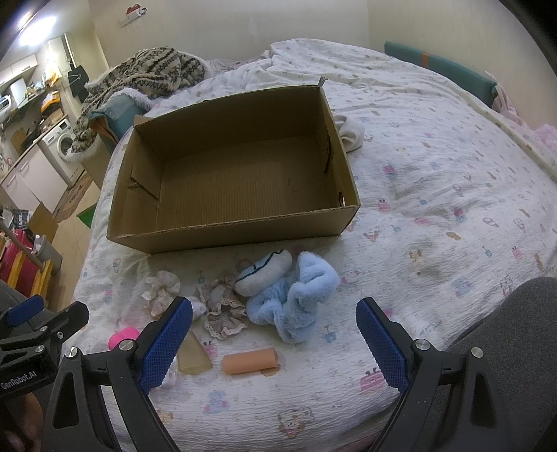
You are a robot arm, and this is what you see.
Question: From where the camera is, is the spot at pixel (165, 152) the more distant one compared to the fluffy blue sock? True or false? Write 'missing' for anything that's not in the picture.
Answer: True.

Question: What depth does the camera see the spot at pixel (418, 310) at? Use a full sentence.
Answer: The spot at pixel (418, 310) lies at roughly 0.185 m from the camera.

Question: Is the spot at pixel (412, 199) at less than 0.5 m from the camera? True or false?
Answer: True.

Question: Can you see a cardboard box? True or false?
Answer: True.

